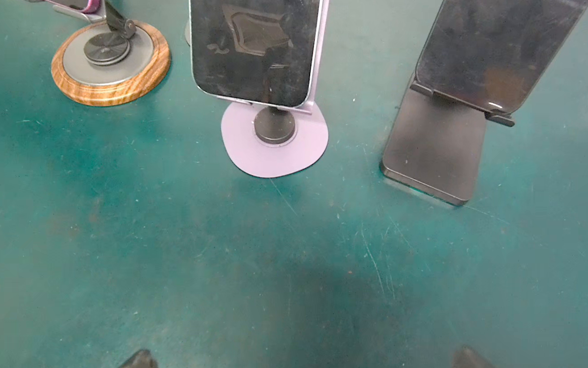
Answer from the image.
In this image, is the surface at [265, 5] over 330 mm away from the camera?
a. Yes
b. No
b

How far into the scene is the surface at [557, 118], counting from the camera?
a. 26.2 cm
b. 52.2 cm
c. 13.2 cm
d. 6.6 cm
a

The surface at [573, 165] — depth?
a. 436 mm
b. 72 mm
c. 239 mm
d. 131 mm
c

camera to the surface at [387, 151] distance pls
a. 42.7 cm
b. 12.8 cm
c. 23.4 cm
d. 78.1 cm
c

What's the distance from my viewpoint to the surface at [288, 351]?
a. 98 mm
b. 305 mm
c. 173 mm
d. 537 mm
c

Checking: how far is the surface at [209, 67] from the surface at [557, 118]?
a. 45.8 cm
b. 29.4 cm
b

